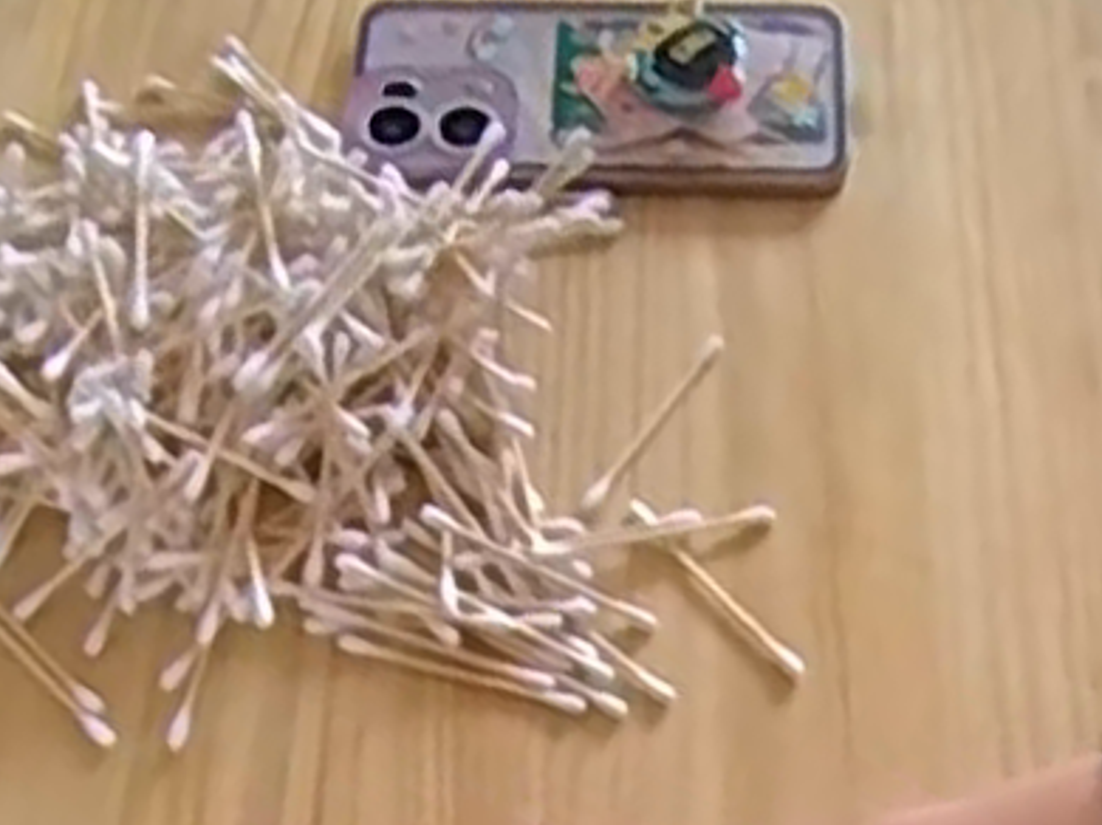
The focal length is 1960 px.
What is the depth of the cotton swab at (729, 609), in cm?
55.4
